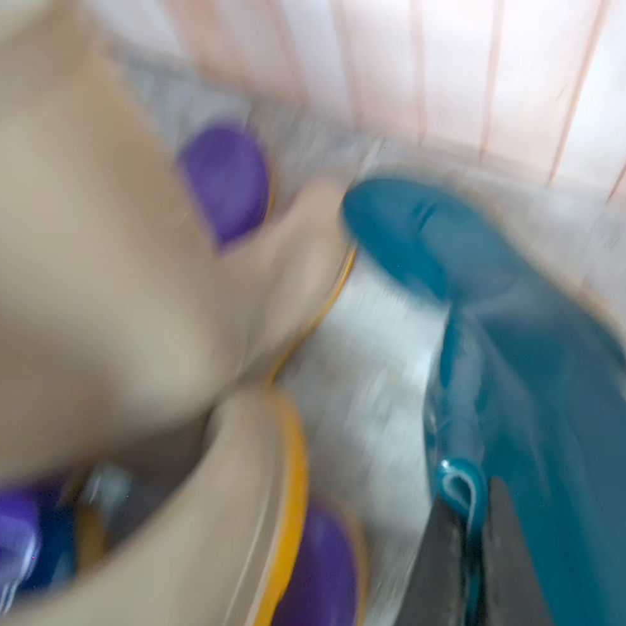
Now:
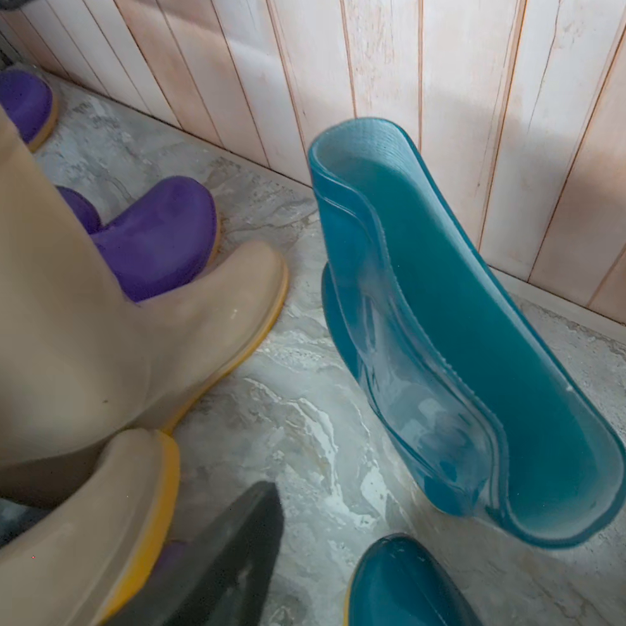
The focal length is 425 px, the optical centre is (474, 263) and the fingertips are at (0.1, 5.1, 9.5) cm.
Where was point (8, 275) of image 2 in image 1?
[98, 201]
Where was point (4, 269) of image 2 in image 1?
[94, 192]
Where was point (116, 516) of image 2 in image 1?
[254, 482]
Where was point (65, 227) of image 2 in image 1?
[149, 139]
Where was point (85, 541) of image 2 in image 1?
[234, 507]
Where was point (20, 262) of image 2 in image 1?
[110, 184]
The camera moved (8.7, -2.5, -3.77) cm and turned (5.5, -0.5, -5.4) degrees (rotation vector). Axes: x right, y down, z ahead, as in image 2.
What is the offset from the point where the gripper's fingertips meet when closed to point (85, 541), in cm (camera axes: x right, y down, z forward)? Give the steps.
Same point in image 1: (234, 507)
Lens distortion: small
Corrected for the turn = (234, 507) rotated by (-5.5, 0.5, 5.4) degrees = (200, 537)
Shift in x = 200 − 85 = 115 px
Pixels from centre = 200 − 474 = -274 px
Depth = (focal length × move right − pixels from centre × move ahead) / shift = (425 × 8.7 − (-274) × (-3.77)) / 115 = (3697.5 − 1032.98) / 115 = 2664.52 / 115 = 23.2 cm
Right of the camera ≈ -21.2 cm
Down from the camera ≈ 14.2 cm
Offset = (right, down, depth) − fingertips = (-21.2, 14.2, 23.2) − (0.1, 5.1, 9.5) = (-21.3, 9.1, 13.7) cm
Between the fingers? no
